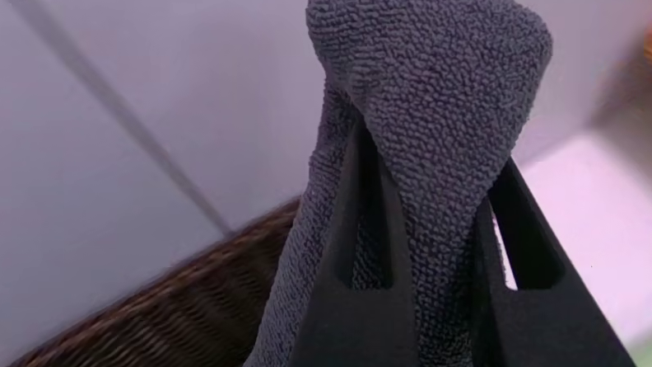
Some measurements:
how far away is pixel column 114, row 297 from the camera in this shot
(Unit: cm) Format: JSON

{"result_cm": 37.0}

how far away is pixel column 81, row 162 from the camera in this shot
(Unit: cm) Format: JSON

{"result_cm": 28.6}

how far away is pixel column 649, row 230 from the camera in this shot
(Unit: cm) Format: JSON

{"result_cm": 38.3}

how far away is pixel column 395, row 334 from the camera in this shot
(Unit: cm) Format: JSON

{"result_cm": 7.5}

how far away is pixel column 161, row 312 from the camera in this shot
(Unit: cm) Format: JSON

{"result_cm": 36.8}

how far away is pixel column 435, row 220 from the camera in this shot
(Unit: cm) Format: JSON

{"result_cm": 10.0}

